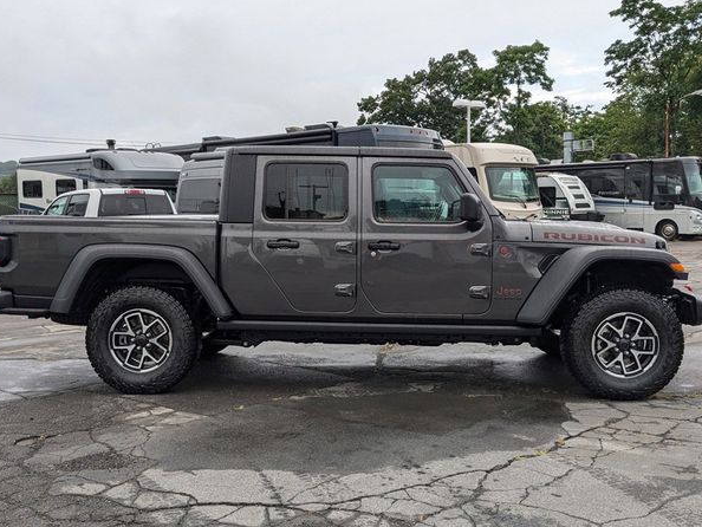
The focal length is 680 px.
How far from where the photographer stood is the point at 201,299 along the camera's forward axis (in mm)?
5954

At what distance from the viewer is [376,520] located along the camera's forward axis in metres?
3.44

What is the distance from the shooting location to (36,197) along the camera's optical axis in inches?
930

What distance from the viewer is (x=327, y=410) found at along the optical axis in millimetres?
5317

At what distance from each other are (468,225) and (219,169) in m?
11.0

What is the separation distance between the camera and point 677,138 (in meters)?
42.8

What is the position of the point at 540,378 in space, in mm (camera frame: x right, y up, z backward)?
(1752, -1065, -6352)

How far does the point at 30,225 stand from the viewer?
18.7ft

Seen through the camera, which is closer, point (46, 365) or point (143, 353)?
point (143, 353)

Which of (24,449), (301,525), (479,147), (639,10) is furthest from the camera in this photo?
(639,10)

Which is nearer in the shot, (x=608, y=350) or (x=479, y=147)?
(x=608, y=350)

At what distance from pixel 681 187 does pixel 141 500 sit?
2561cm

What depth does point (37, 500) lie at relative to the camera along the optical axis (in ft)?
12.0

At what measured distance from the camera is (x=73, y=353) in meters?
7.47

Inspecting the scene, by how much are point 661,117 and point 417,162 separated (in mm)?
41791

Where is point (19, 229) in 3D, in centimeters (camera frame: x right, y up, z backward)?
(-278, 28, -571)

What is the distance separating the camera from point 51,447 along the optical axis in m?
4.49

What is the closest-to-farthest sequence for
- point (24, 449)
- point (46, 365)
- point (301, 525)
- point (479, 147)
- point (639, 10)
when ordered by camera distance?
1. point (301, 525)
2. point (24, 449)
3. point (46, 365)
4. point (479, 147)
5. point (639, 10)

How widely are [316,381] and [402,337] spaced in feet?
3.61

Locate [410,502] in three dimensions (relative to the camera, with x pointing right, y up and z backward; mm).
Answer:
(316, -1270, -3639)

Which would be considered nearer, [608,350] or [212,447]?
[212,447]

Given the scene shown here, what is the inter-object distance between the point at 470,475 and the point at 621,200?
25.1 meters

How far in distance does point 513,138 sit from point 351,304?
134ft
